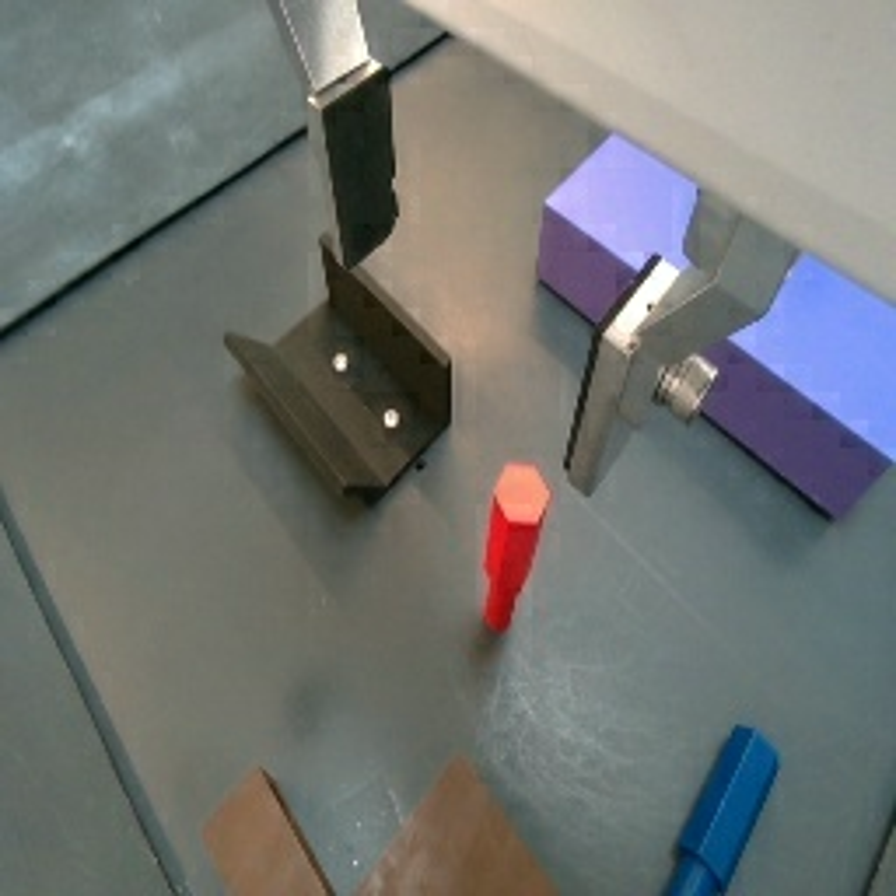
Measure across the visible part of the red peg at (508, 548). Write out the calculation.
Actual size: about 2.0 cm
Opposite edges: (489, 545), (534, 552)
Apparent size = sqrt((534 - 489)^2 + (552 - 545)^2) = 46 px
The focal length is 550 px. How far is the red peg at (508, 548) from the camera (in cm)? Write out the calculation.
Depth = focal length * actual size / apparent size = 550 * 2.0 / 46 = 23.9 cm
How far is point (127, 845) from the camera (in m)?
0.247
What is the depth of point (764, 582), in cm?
31.3
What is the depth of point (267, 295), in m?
0.412
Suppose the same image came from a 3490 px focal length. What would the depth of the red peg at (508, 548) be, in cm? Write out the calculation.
Depth = focal length * actual size / apparent size = 3490 * 2.0 / 46 = 151.7 cm
